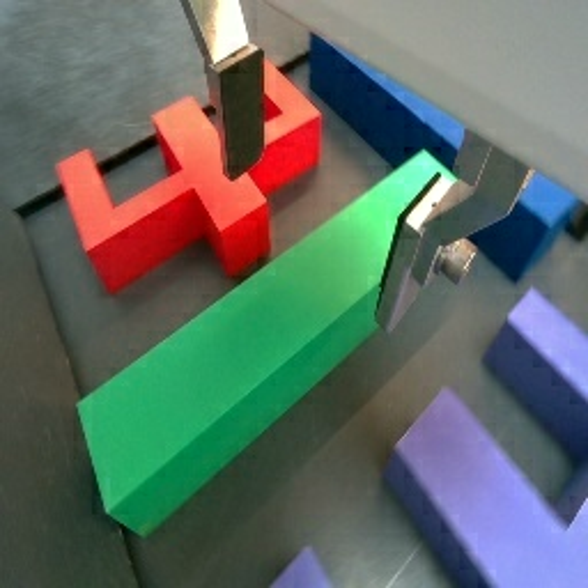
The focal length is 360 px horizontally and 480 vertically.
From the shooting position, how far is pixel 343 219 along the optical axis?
18.3cm

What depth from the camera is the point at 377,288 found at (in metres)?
0.167

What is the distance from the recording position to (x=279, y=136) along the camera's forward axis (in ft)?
0.744

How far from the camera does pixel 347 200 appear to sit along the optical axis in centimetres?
24.2

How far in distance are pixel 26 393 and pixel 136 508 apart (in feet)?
0.222

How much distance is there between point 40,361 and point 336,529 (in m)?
0.150

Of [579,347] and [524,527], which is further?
[579,347]

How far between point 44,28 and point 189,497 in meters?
0.246

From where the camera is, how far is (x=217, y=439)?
0.481ft

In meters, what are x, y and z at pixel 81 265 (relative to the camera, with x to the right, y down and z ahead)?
(-0.128, -0.015, 0.222)

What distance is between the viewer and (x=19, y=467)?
13.6cm

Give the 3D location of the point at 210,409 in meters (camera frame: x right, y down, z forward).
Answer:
(-0.030, 0.033, 0.140)

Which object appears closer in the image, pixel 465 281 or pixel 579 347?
pixel 579 347

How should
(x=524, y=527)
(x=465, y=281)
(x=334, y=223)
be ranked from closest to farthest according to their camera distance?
(x=524, y=527)
(x=334, y=223)
(x=465, y=281)

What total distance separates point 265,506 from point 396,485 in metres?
0.057

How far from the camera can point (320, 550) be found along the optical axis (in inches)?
5.87

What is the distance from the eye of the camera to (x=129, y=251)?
0.204m

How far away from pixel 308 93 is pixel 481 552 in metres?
0.267

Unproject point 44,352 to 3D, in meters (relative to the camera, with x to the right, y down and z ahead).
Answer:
(-0.120, 0.021, 0.176)

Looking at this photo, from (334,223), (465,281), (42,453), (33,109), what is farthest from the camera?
(33,109)

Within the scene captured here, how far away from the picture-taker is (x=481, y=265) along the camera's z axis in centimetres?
21.5

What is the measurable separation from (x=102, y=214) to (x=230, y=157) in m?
0.098

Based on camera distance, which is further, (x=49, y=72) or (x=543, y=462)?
(x=49, y=72)
